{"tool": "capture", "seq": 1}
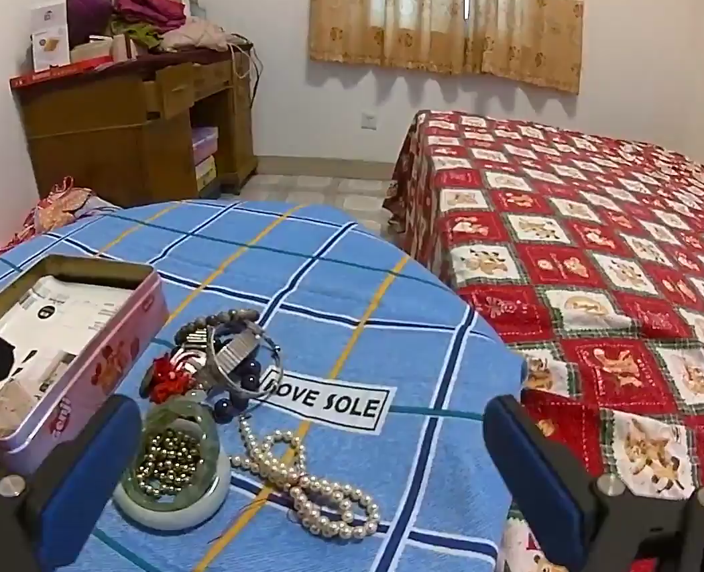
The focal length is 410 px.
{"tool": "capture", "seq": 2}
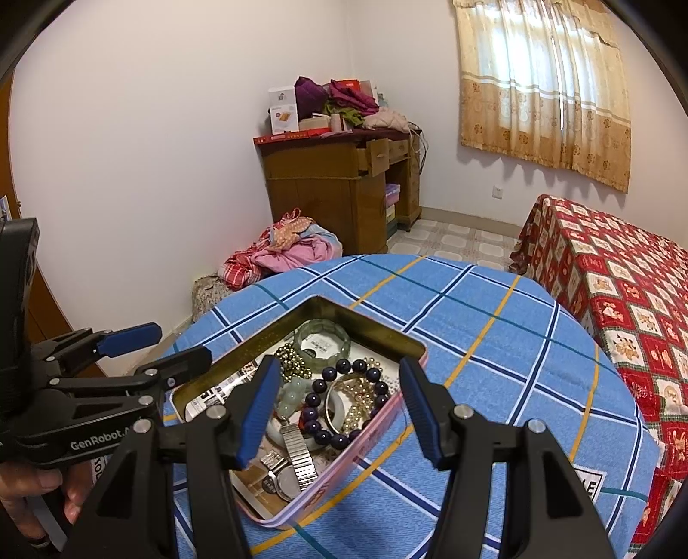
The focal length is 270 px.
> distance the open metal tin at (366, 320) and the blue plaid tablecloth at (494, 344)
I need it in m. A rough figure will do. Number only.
0.15
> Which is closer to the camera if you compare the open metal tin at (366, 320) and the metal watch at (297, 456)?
metal watch
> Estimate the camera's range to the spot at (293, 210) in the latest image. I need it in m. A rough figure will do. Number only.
1.37
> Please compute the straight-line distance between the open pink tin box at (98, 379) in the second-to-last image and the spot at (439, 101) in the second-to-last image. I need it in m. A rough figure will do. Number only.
2.23
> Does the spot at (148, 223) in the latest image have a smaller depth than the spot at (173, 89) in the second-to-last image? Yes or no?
yes
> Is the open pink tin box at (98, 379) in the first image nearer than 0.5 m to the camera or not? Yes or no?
yes
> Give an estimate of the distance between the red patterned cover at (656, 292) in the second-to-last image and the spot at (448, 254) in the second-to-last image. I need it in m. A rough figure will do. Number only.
0.28
